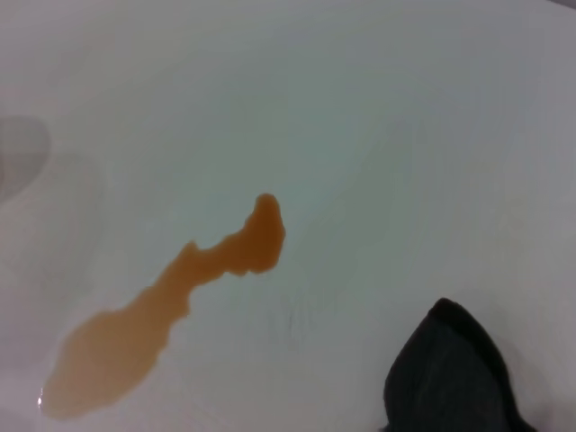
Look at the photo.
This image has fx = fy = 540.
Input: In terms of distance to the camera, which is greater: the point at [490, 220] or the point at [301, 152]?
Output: The point at [301, 152].
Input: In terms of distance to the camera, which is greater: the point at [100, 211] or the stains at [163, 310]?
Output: The point at [100, 211].
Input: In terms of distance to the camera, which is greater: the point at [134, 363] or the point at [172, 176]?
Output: The point at [172, 176].
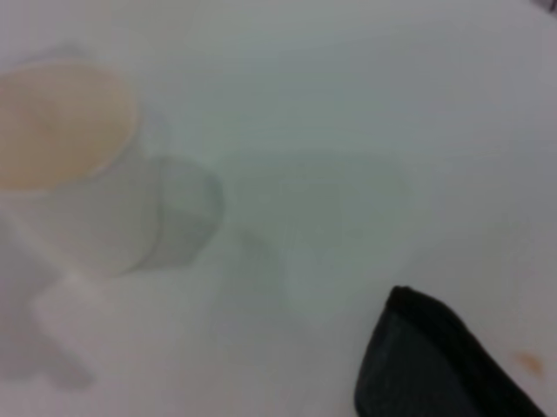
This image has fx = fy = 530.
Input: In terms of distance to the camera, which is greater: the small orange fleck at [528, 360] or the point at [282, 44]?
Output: The point at [282, 44].
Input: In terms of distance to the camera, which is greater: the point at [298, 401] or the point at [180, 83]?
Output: The point at [180, 83].
